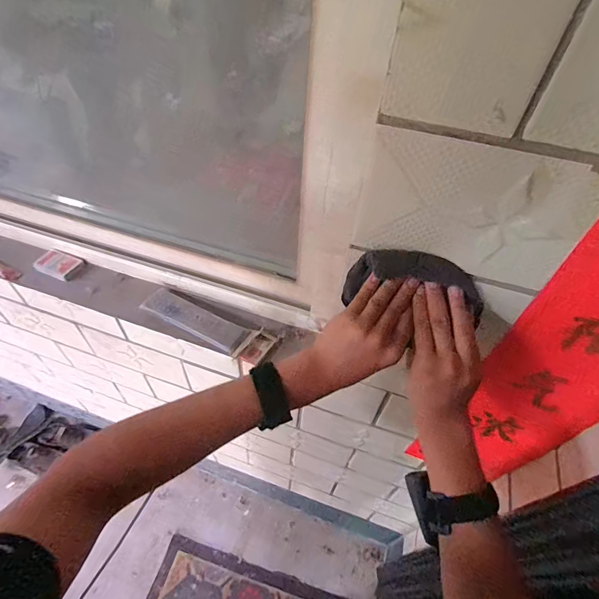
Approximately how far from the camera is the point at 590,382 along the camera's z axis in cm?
42.6

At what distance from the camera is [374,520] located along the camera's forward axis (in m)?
1.128

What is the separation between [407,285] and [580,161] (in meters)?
0.175

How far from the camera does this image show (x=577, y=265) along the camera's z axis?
0.335m

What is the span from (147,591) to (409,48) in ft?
5.355

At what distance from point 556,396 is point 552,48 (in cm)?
40.1

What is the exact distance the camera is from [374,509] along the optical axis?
1108 millimetres

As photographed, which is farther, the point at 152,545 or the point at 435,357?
the point at 152,545

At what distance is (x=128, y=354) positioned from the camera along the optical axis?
82.4 cm

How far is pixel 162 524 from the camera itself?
1327 millimetres

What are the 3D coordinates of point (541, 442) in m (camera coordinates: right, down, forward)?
(0.365, 0.216, 0.549)

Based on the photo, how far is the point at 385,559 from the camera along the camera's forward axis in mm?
1230

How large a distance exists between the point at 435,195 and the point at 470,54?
11.0 centimetres

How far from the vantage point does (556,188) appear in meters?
0.296

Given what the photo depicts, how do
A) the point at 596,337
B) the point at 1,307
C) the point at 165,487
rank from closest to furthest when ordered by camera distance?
the point at 596,337 < the point at 1,307 < the point at 165,487

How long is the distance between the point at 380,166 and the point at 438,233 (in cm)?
9.0

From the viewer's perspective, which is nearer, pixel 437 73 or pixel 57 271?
pixel 437 73

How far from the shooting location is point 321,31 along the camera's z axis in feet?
1.259

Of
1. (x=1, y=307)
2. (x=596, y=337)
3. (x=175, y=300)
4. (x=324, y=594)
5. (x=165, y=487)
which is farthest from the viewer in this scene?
(x=165, y=487)

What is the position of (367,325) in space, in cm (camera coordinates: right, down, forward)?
(6.7, 2.5, 35.8)

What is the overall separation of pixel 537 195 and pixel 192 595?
1.501 meters

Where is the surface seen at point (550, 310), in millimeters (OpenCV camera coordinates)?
(259, 11, 375)

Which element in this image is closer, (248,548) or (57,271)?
(57,271)
